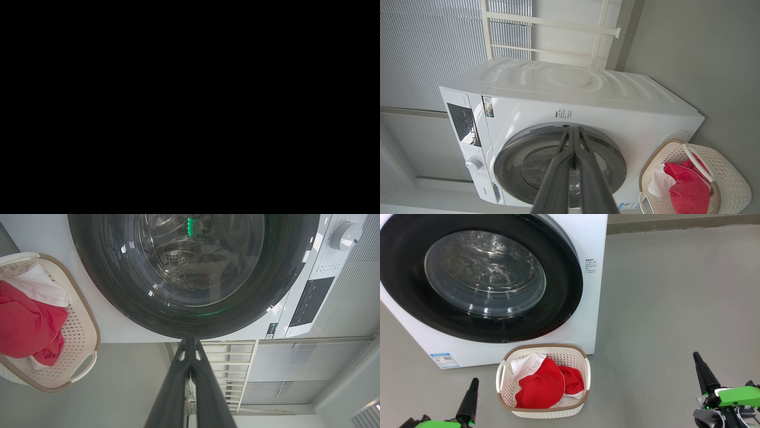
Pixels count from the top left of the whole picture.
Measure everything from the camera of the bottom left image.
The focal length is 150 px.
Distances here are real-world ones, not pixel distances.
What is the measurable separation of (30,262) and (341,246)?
65.3 cm

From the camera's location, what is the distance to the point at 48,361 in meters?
0.376

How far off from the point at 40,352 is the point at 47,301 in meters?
0.133

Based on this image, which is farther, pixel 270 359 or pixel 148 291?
pixel 270 359

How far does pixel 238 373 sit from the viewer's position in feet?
5.910

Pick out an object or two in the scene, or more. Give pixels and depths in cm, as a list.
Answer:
- door (119, 288): 34.8 cm
- basket (86, 312): 42.6 cm

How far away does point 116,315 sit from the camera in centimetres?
44.8

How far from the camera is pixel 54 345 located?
393 millimetres

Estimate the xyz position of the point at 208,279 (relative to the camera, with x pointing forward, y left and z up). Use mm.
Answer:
(382, -48, 102)

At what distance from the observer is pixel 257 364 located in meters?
1.872

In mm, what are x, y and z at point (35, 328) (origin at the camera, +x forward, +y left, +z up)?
(302, 340, -24)

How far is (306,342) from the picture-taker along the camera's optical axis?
1609mm

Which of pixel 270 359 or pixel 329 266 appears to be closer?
pixel 329 266

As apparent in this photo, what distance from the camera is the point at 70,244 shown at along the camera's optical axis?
326 millimetres

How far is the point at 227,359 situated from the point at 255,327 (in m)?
1.403

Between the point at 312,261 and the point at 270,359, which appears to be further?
the point at 270,359

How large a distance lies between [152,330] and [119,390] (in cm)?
58.7

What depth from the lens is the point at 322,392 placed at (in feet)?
6.939
